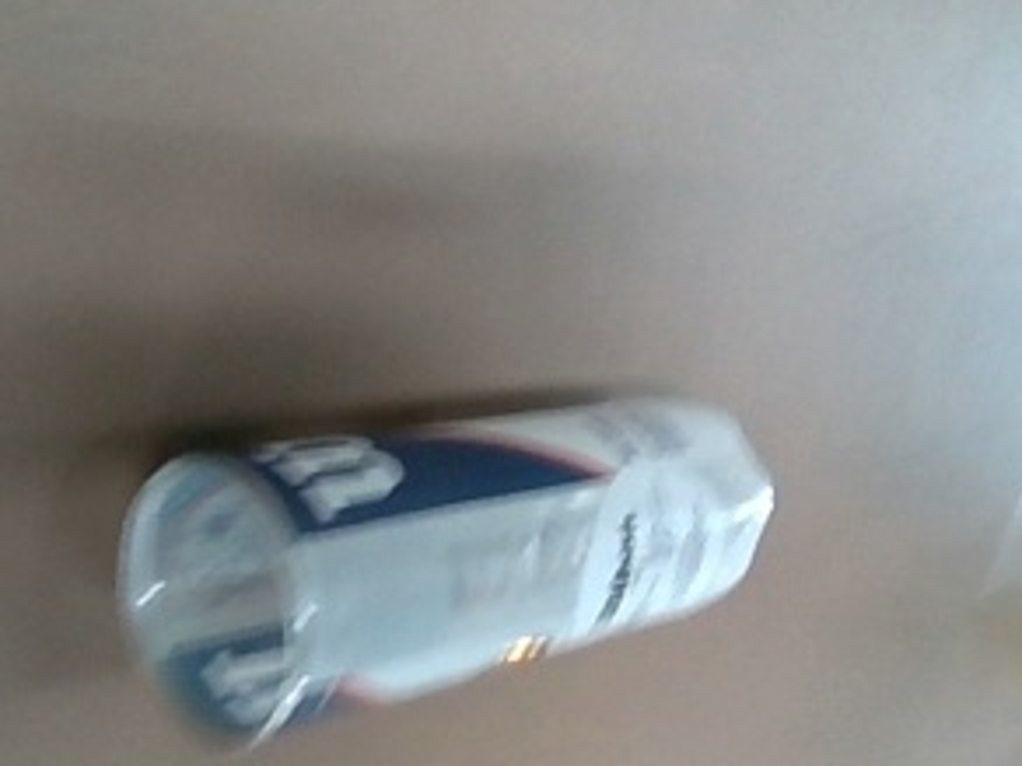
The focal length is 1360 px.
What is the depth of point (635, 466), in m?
0.413
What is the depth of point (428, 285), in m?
0.399
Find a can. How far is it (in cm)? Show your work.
Location: (449, 568)
Opposite edges: (413, 431), (481, 674)
Apparent size = √((481 − 413)² + (674 − 431)²) = 252 px
True size ≈ 6.9 cm
Distance = focal length × true size / apparent size = 1360 × 6.9 / 252 = 37.2 cm
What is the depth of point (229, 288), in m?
0.350
